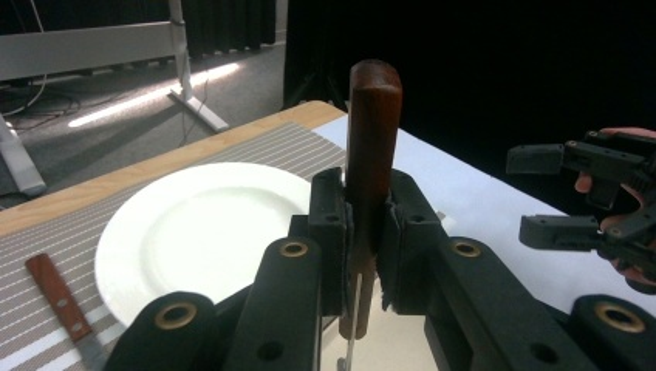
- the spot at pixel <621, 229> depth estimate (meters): 0.194
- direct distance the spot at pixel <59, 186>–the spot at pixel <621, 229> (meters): 1.523
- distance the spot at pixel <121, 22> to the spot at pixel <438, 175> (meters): 1.915
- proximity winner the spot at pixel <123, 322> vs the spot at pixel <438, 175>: spot at pixel <123, 322>
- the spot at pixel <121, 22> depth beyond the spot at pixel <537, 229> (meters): 1.498
